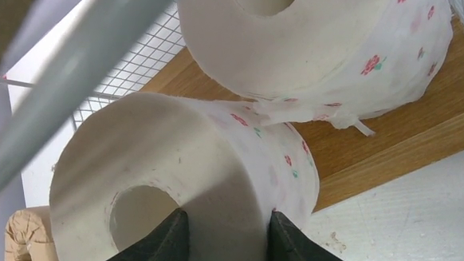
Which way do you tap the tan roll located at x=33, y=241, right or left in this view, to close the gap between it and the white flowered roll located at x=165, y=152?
Right.
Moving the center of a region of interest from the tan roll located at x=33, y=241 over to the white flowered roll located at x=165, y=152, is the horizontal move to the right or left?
Right.
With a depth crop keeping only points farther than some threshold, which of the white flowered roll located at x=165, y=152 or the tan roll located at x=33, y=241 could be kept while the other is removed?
The tan roll.
